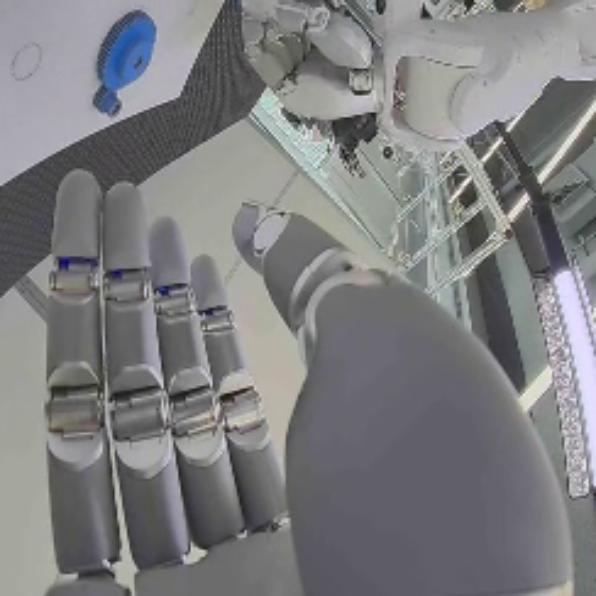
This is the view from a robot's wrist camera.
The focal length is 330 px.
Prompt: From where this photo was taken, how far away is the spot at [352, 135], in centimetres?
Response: 201.1 centimetres

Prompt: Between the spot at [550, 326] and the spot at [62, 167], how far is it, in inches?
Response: 32.2 inches

